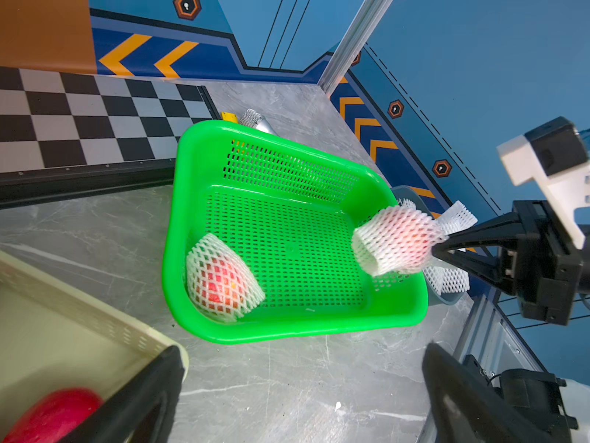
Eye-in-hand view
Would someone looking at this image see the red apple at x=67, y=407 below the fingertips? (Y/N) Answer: Y.
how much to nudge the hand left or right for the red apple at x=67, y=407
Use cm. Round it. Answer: Left 18 centimetres.
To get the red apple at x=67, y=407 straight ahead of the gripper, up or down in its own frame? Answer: Down.
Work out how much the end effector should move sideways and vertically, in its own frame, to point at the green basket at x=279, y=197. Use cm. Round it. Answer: Left 5 centimetres and down 9 centimetres.
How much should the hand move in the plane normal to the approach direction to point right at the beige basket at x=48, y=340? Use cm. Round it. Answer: Left 24 centimetres and down 11 centimetres.
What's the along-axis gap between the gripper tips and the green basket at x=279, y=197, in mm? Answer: 358 millimetres.
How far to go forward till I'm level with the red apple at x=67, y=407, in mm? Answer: 42 millimetres.
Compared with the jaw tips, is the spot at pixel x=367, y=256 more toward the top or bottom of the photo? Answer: Top.
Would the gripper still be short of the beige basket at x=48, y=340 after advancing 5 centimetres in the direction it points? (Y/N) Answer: Y.
